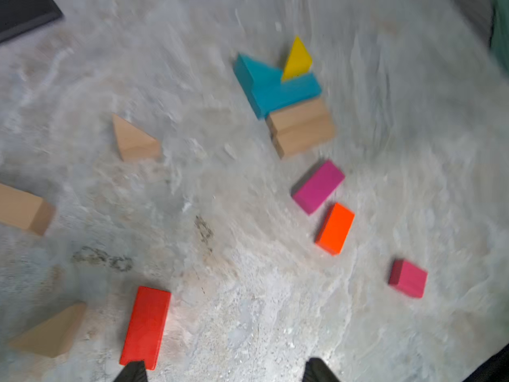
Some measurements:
**Scanning the photo from its right edge to its left, does the centre come after or before the small orange block at pixel (331, 238)?
(1) after
(2) before**
1

**If only the left half of the picture were blacked out, would the pink-red block at pixel (407, 275) be mostly blacked out too?
(1) yes
(2) no**
2

